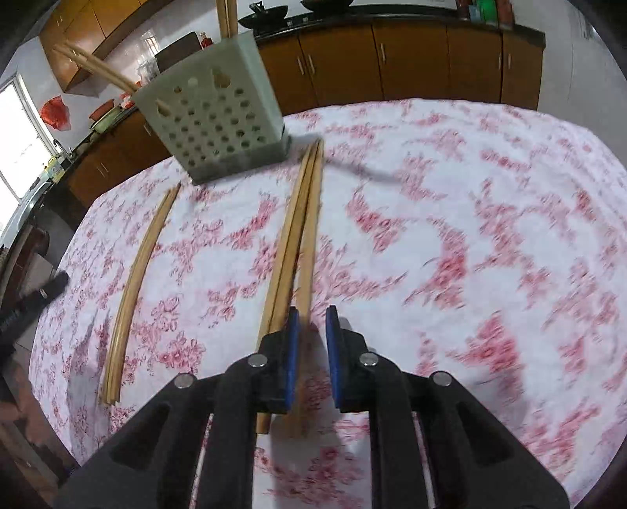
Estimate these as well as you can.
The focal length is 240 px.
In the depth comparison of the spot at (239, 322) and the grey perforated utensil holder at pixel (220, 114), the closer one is the spot at (239, 322).
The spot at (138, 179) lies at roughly 362 millimeters from the camera.
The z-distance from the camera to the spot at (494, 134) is 196 millimeters.
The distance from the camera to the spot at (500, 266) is 118 millimeters.
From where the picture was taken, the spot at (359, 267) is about 146 millimeters away.
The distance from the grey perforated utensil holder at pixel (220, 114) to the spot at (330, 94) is 1188 millimeters.
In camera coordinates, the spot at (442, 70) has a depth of 864 millimeters.
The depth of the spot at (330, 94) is 1095 millimeters.
